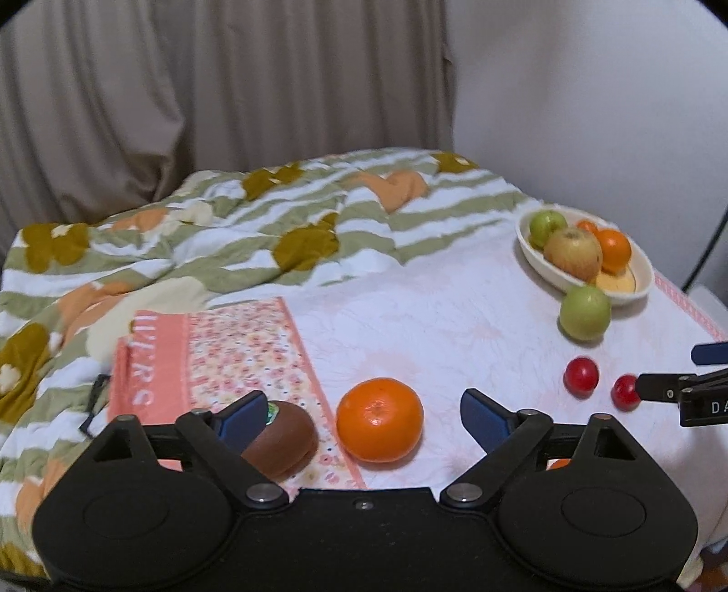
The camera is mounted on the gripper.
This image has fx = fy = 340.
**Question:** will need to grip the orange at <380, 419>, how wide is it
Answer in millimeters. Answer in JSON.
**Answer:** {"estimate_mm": 57}

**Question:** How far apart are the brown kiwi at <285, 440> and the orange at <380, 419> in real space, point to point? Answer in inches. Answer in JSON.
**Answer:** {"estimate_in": 2.5}

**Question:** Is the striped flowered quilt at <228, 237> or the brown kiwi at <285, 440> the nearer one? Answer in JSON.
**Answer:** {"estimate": "brown kiwi"}

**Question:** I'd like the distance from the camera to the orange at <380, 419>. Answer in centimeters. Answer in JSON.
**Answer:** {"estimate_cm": 20.2}

